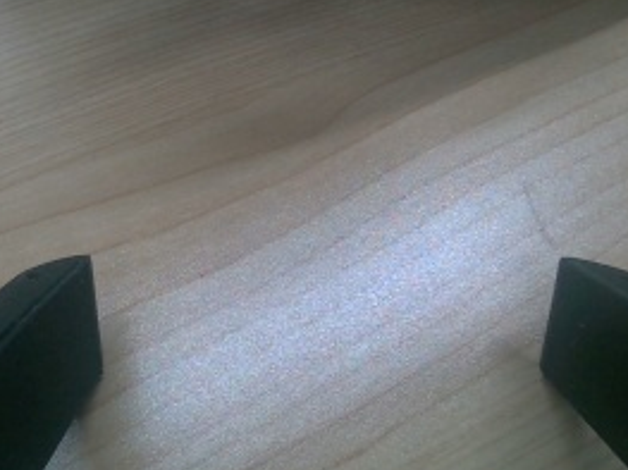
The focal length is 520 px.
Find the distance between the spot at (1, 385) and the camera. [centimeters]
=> 6.7
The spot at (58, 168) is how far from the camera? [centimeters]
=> 15.4
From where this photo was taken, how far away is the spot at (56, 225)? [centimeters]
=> 14.4
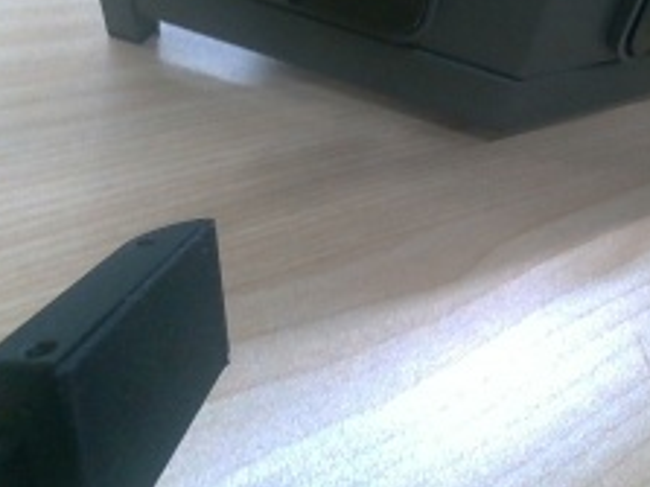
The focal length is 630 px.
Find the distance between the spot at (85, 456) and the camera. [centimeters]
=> 7.5
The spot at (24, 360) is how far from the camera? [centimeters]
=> 7.1
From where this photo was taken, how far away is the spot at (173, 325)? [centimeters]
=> 9.0
